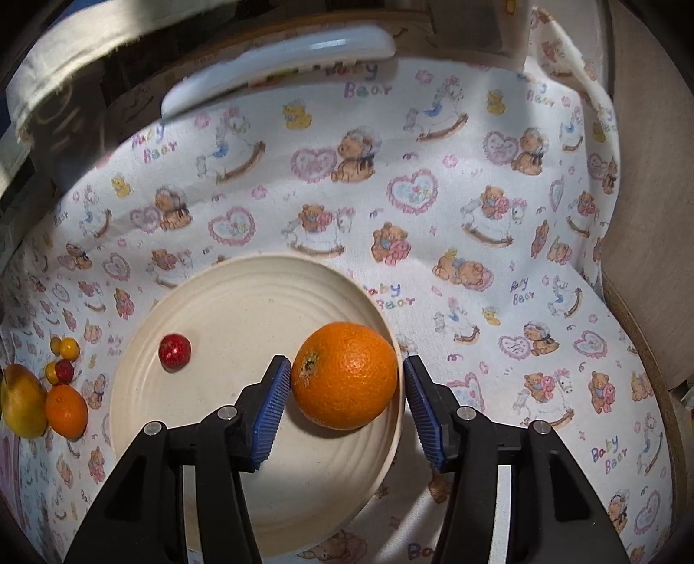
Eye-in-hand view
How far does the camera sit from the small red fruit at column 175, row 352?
I'd estimate 15.2 centimetres.

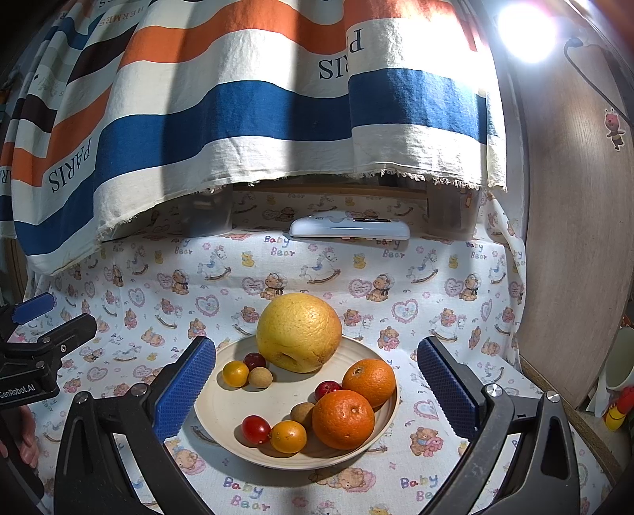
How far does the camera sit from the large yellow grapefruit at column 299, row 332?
I'd estimate 22.1 centimetres.

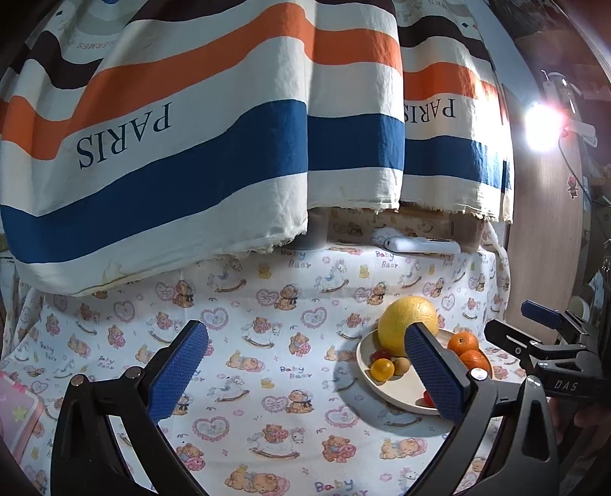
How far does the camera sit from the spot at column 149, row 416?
I'd estimate 4.4 centimetres.

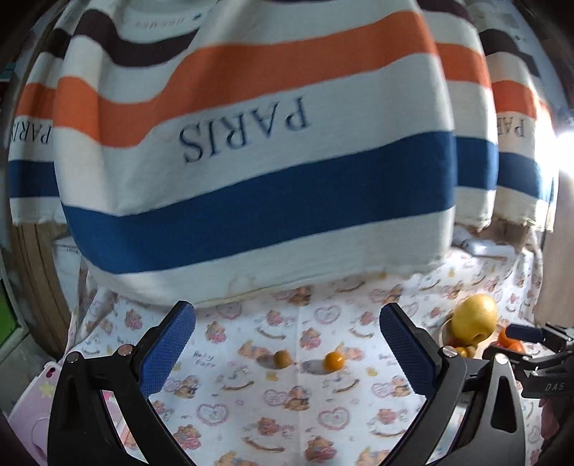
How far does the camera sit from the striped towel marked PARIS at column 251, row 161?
I'd estimate 18.9 centimetres.

